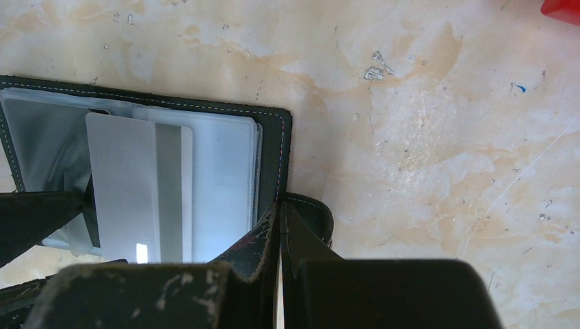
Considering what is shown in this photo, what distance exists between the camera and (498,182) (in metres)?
0.132

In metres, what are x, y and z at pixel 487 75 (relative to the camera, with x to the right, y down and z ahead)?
(0.080, -0.037, 0.119)

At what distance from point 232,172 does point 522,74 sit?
13.0 cm

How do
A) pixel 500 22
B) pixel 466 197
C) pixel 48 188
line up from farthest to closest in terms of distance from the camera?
1. pixel 48 188
2. pixel 466 197
3. pixel 500 22

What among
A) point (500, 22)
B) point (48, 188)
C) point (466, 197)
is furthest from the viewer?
point (48, 188)

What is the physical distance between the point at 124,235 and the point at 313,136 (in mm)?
116

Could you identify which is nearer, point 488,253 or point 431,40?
point 431,40

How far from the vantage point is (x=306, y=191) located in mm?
149

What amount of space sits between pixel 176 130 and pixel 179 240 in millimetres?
61

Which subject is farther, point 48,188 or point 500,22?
point 48,188

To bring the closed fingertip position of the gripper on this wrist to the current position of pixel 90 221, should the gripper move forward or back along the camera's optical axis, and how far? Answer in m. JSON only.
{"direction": "forward", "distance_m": 0.019}

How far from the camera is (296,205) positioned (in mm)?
150

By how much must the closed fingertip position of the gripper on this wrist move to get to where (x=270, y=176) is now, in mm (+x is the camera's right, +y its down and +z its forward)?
(-6, -16, -6)

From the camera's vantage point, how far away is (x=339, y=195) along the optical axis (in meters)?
0.147

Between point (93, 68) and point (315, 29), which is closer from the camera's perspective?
point (315, 29)

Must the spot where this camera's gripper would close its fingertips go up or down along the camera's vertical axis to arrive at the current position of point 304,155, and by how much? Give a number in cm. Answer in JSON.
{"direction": "up", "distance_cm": 2.6}

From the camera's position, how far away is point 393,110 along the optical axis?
130 millimetres

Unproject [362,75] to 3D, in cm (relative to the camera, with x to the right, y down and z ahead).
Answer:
(3.1, -3.9, 12.7)

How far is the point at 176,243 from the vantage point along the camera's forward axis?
6.30 inches

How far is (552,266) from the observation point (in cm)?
14.1

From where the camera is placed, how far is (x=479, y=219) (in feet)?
0.457

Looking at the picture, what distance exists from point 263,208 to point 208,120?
50mm

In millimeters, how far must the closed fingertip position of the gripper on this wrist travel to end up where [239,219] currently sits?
23

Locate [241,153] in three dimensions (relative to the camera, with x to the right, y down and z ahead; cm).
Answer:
(-2.3, -0.6, 13.9)

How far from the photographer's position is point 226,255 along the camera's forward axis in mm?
84

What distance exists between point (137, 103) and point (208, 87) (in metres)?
0.037

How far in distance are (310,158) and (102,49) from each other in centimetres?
11.5
